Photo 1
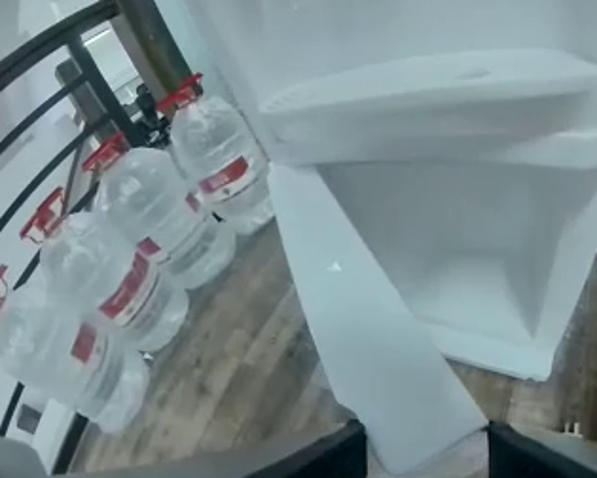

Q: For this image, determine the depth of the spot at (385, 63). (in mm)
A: 175 mm
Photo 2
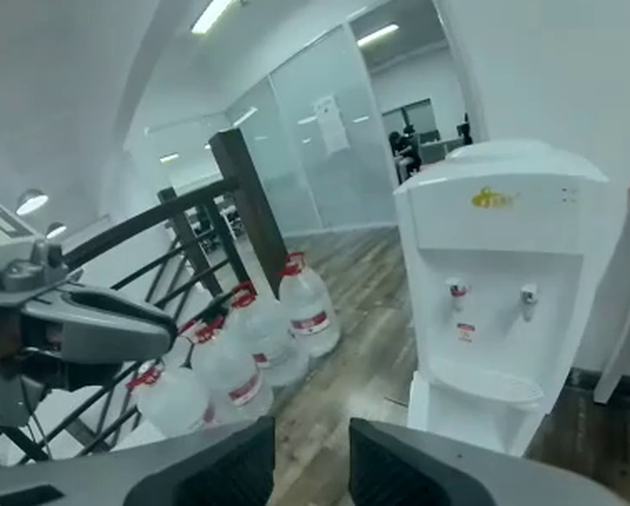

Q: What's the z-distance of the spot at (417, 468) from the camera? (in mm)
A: 57 mm
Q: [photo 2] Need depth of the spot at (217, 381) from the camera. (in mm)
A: 877 mm
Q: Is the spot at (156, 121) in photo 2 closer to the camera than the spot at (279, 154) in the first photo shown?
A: No
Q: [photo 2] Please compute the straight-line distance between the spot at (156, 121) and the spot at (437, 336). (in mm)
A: 4102 mm
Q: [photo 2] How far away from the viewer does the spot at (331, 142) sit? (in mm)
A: 2997 mm
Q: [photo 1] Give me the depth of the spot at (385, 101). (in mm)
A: 134 mm
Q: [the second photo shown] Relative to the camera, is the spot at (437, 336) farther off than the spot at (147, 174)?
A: No
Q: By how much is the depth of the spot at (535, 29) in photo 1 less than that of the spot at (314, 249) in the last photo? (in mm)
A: 2958 mm
